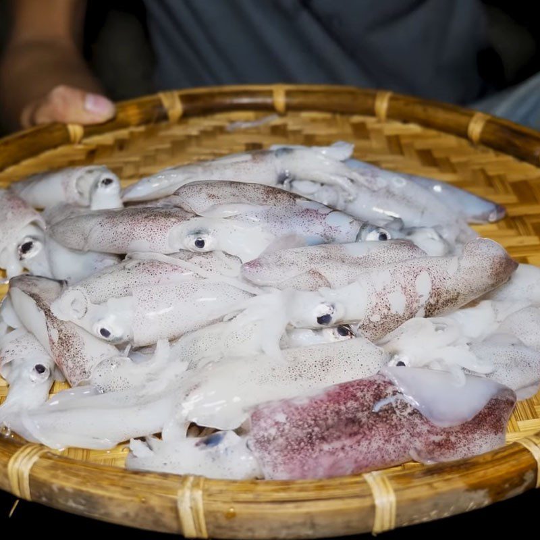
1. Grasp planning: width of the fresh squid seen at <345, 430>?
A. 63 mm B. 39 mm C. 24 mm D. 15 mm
B.
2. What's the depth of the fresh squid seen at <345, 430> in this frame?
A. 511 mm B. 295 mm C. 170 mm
A.
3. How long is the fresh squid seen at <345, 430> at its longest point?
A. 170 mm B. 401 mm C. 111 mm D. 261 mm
A.
